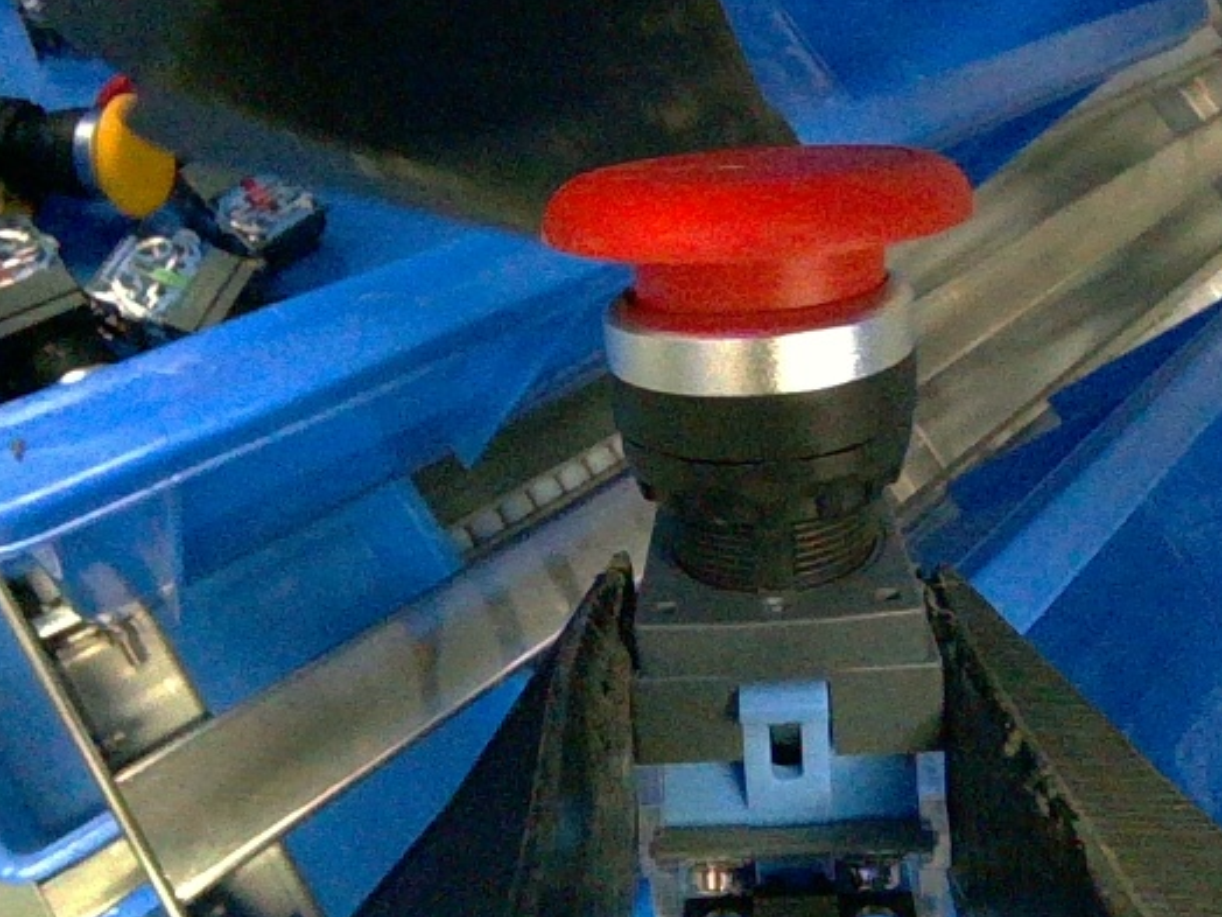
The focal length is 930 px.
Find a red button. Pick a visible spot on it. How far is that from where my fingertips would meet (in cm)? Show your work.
Where the fingertips would meet: pixel (771, 602), depth ≈ 10.0 cm
Red button: pixel (735, 229), depth ≈ 7.4 cm
Ahead = object depth - fingertip depth = 7.4 - 10.0 = -2.6 cm
Right of the fingertips ≈ -0.5 cm
Down from the fingertips ≈ -3.6 cm
Straight-line distance = √(ahead² + right² + down²) = √((-2.6)² + (-0.5)² + (-3.6)²) = 4.5 cm
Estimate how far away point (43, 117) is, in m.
0.295
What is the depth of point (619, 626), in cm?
8.6
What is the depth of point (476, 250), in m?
0.187
